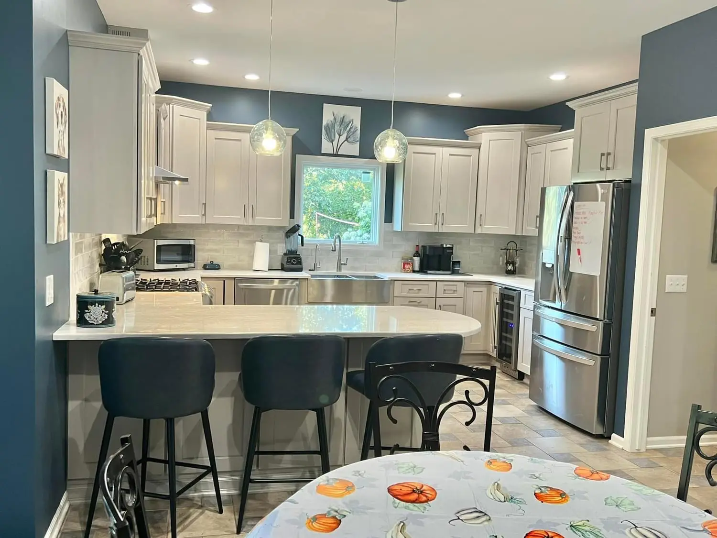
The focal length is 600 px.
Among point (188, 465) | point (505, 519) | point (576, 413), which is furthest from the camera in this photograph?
point (576, 413)

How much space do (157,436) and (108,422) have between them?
47cm

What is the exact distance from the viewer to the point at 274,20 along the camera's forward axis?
393 centimetres

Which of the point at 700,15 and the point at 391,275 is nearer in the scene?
the point at 700,15

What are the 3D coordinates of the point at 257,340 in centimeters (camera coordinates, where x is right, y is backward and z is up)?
(-45, -268, -32)

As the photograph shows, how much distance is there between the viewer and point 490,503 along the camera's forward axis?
5.14 feet

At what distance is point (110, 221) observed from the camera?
313 cm

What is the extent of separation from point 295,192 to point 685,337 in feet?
12.7

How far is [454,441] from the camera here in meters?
4.07

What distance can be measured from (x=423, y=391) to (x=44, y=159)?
193cm

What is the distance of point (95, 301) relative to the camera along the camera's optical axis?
2.87 m

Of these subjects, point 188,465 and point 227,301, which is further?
point 227,301

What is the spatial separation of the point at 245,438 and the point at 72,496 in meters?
0.88

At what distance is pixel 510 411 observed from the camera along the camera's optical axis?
4812 mm

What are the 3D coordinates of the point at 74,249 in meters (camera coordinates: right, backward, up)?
(-1.52, -3.22, 0.10)

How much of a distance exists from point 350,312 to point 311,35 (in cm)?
201

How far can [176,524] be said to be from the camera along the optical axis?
2695 millimetres

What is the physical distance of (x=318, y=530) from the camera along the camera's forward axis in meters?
1.39

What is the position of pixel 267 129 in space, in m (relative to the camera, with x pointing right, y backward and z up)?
(-0.54, -3.56, 0.82)

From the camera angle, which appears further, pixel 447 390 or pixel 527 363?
pixel 527 363

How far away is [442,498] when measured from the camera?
159 cm

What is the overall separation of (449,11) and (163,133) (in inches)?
112

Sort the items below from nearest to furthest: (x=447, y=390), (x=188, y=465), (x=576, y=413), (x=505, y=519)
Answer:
1. (x=505, y=519)
2. (x=447, y=390)
3. (x=188, y=465)
4. (x=576, y=413)
